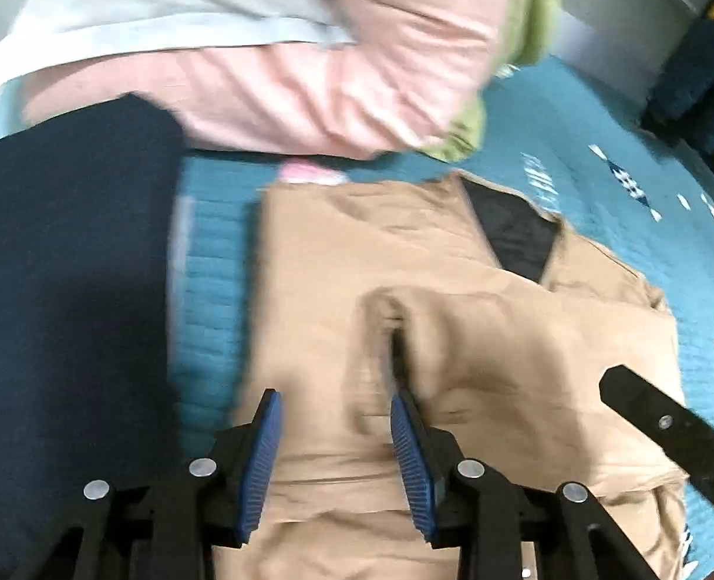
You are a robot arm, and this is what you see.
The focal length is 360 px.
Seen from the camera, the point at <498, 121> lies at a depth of 0.435 meters.
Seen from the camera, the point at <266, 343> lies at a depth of 0.197 meters.
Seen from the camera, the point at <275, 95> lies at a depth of 0.242 meters.
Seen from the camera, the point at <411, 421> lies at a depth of 0.094 meters.
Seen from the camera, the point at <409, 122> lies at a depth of 0.260 meters.
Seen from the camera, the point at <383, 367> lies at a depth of 0.212 meters.
